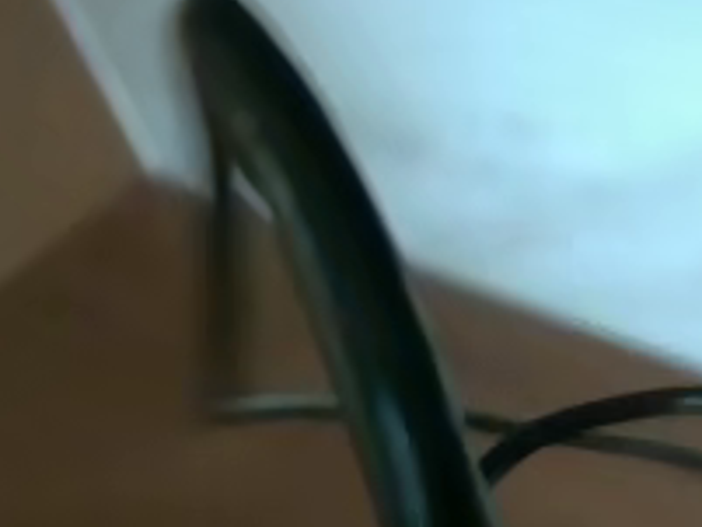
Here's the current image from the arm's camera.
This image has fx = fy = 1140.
(1) How far does the camera sit from pixel (480,291)?
1) 44.7 centimetres
2) 170.9 centimetres
3) 87.4 centimetres
Solution: 3)
(2) Depth estimate for pixel (190,130), please.
1) 58.7 centimetres
2) 105.4 centimetres
3) 189.3 centimetres
4) 340.0 centimetres
Solution: 2)
(3) From the camera, how far is pixel (501,186)?
1) 77.6 centimetres
2) 165.1 centimetres
3) 240.7 centimetres
4) 113.2 centimetres
Solution: 1)
(4) How far does pixel (574,78) lie from the point of view of this shot?
1) 65.6 centimetres
2) 127.2 centimetres
Solution: 1)
(5) what is distance of pixel (19,151) to the camera
1) 151.2 centimetres
2) 53.9 centimetres
3) 76.0 centimetres
4) 107.2 centimetres
Solution: 4)
(6) In this picture, how far from the camera is pixel (134,214)?
1) 54.3 centimetres
2) 110.6 centimetres
Solution: 2)
(7) What distance is pixel (15,99) from the camera at?
1) 317.4 centimetres
2) 183.2 centimetres
3) 105.7 centimetres
Solution: 3)
